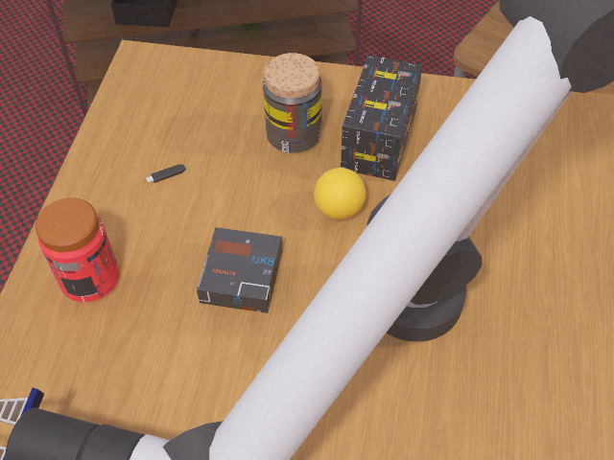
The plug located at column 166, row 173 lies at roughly 950 millimeters from the camera.
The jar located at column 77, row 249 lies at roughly 774 millimeters from the camera.
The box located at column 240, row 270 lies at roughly 837 millimeters from the camera.
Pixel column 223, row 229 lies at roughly 870 millimeters from the camera.
